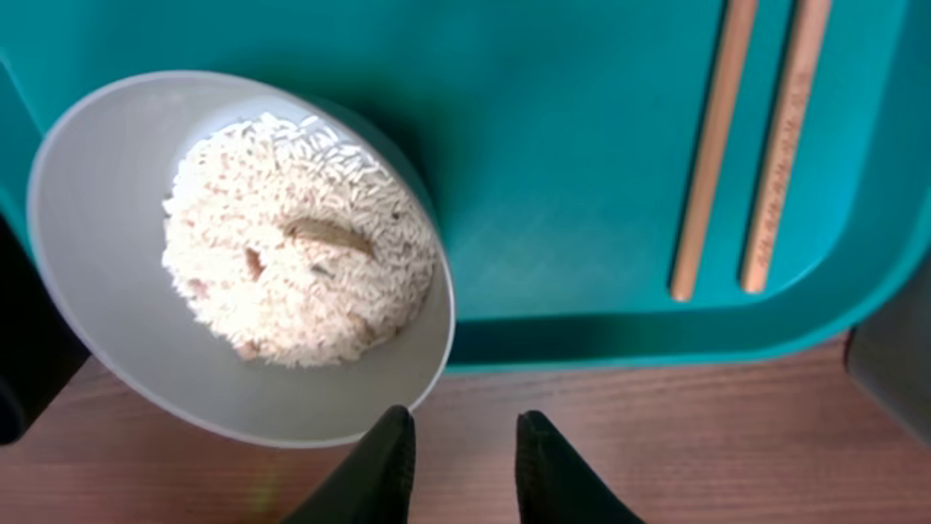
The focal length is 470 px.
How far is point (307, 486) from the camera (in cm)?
25.1
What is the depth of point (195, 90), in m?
0.131
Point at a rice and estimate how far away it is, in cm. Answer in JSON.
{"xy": [306, 297], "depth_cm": 16.6}
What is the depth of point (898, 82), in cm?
13.2
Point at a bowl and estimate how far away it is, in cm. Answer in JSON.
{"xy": [118, 143], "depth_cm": 13.1}
